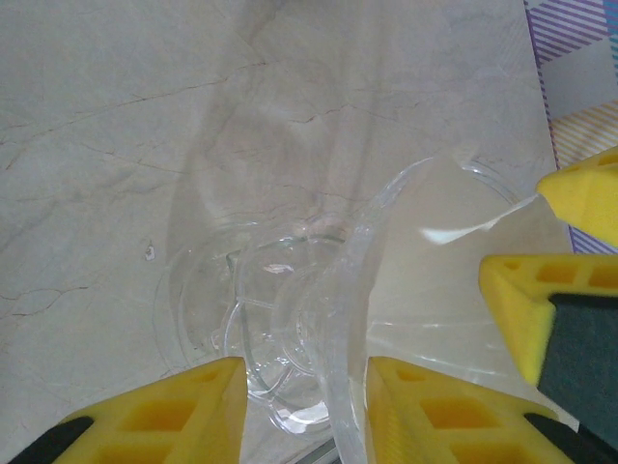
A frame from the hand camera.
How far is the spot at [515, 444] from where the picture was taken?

The camera is 5.6 cm from the spot at [515, 444].

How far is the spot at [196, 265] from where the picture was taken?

The camera is 23.6 cm from the spot at [196, 265].

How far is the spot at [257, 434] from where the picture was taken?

The camera is 24.8 cm from the spot at [257, 434].

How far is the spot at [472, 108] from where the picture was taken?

The camera is 44.1 cm from the spot at [472, 108].

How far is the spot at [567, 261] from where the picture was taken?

The camera is 11.2 cm from the spot at [567, 261].

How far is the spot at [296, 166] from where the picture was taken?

The camera is 28.7 cm from the spot at [296, 166].

